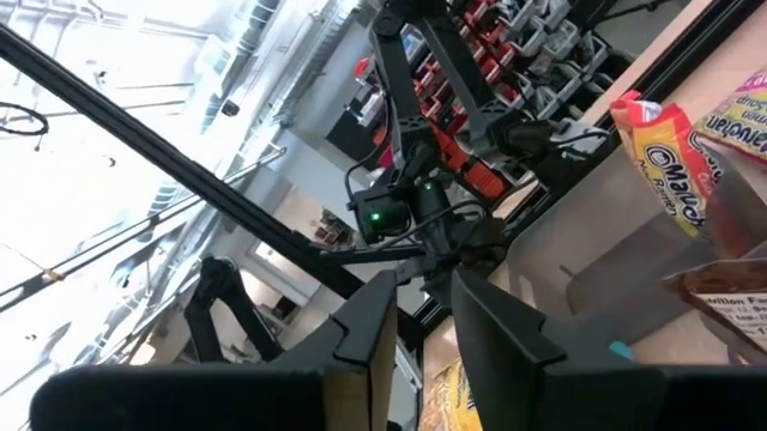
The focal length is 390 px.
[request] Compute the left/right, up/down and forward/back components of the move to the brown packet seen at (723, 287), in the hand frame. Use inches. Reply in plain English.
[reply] From the current fingertip position, the brown packet seen at (723, 287) is reached by moving 5.5 inches to the right, 1.3 inches down and 2.1 inches forward.
